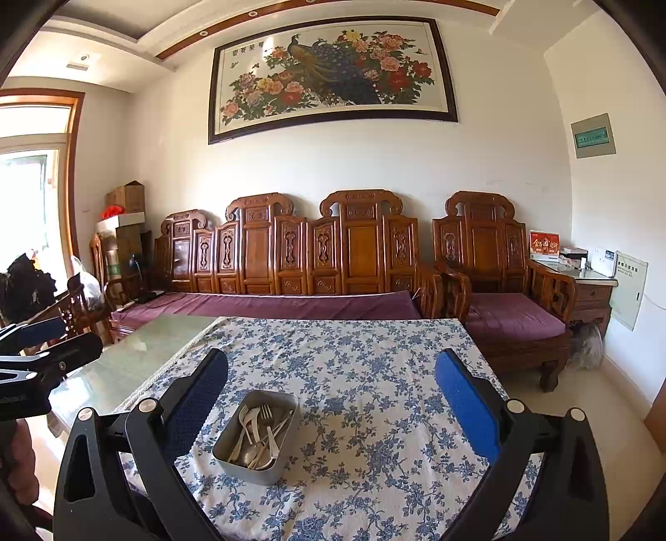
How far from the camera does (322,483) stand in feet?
1.111

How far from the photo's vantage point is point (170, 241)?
1837 mm

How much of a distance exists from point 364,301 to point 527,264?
115.0cm

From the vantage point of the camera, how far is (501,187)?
139.4 cm

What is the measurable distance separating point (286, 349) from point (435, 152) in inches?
58.52

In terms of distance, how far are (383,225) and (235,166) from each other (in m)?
1.150

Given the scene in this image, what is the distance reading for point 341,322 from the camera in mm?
965

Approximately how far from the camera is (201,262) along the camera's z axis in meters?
1.790

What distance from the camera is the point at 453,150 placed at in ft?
4.598

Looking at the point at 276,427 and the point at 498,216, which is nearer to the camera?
the point at 276,427

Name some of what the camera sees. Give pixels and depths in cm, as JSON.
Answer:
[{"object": "utensils", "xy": [260, 433], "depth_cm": 43.7}]

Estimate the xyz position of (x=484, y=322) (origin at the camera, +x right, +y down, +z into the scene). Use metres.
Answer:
(0.694, 0.190, 1.009)

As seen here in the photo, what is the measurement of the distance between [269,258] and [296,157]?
28.34 inches

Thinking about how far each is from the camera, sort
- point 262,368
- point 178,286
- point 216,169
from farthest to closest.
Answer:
point 178,286
point 216,169
point 262,368

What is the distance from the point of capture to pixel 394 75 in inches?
51.09

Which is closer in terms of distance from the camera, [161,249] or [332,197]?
[332,197]

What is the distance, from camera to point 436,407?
49.7 cm

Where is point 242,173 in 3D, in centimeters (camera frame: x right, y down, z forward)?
(-65.1, -77.9, 167.1)
